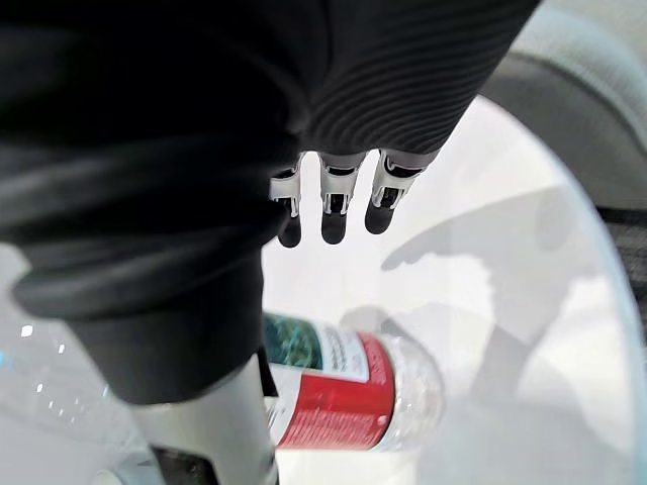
What is the direct line distance between the label near (324,389) and the surface at (565,314)? -> Just about 10.4 centimeters.
What is the direct line distance between the surface at (480,419) and the surface at (356,343)? -> Just about 7.2 centimeters.
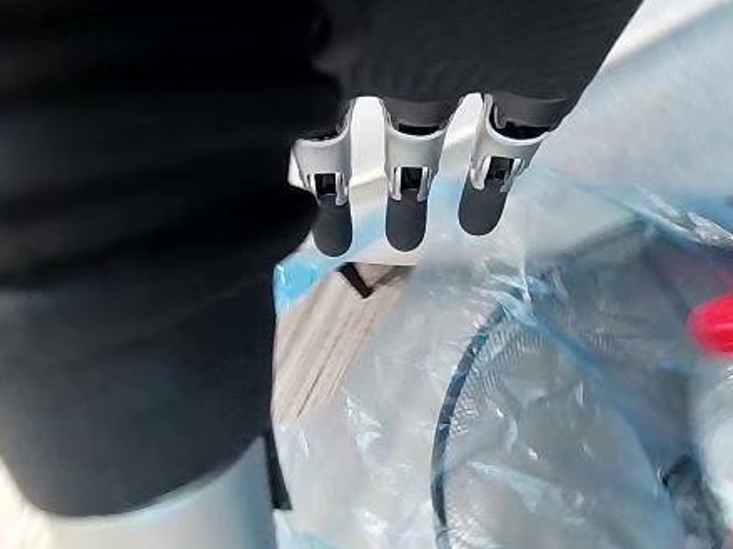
What is the direct line distance between the surface at (169,372) and the surface at (209,366)? -> Just about 0.5 centimeters.
What is the direct line distance between the surface at (453,60) and the surface at (109,503)? -> Just about 7.2 centimeters.
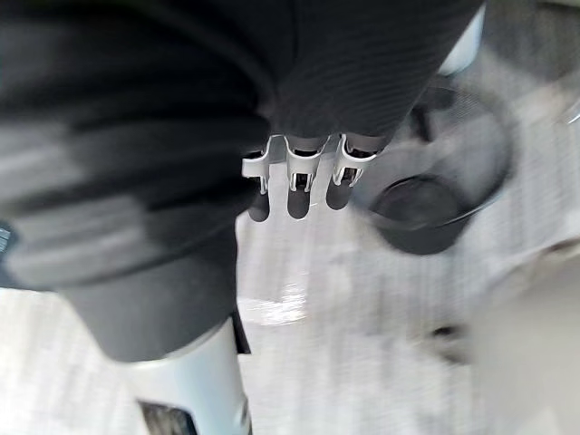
What is the direct line distance between the surface at (468,29) and the surface at (368,335)? -> Just about 54.1 centimeters.
What is the direct line distance between the surface at (347,337) and the surface at (89,167)? -> Just about 59.0 centimeters.
